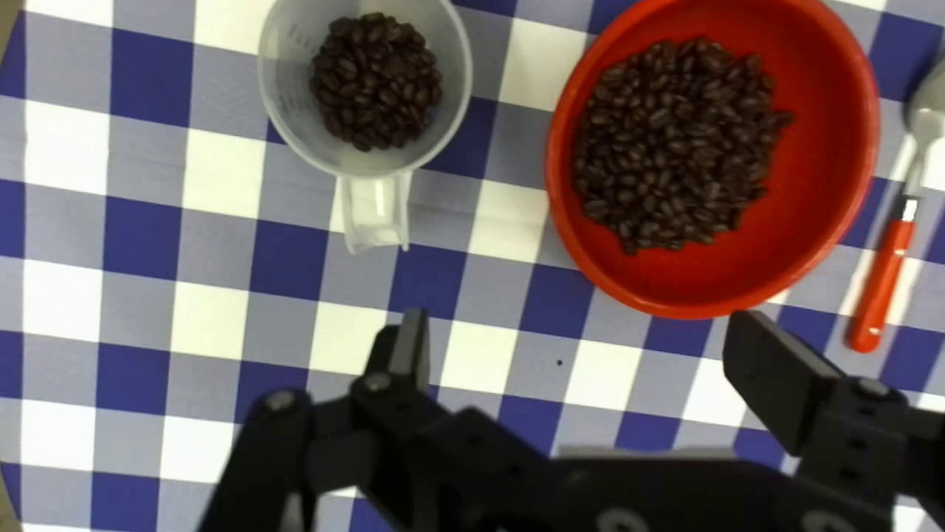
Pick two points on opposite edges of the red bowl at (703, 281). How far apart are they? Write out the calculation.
True size ≈ 15.7 cm
Edge pixels: (546, 159), (875, 159)
Size in pixels = 875 - 546 = 329 px
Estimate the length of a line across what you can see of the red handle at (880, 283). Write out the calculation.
True size ≈ 8.3 cm
Edge pixels: (859, 351), (900, 220)
Size in pixels = sqrt((900 - 859)^2 + (351 - 220)^2) = 137 px
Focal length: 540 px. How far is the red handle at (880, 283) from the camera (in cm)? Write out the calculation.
Distance = focal length * true size / size in pixels = 540 * 8.3 / 137 = 32.7 cm
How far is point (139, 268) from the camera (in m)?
0.308
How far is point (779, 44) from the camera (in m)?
0.265
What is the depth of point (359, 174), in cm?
26.0
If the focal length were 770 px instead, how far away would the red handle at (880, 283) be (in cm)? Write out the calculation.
Distance = focal length * true size / size in pixels = 770 * 8.3 / 137 = 46.6 cm
